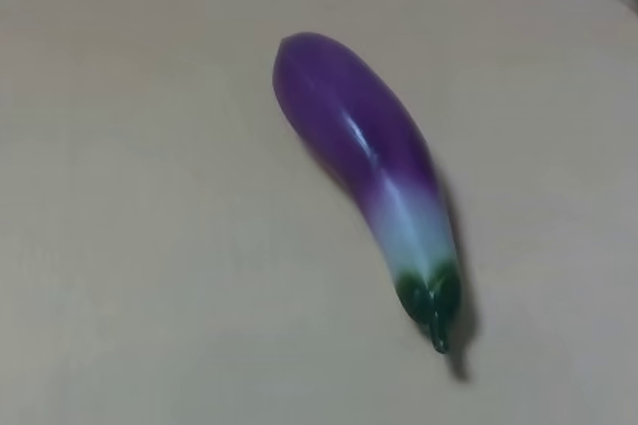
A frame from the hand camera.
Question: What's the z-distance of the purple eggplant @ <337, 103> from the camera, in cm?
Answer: 41.4 centimetres

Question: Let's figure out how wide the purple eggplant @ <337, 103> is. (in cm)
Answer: 3.7 centimetres

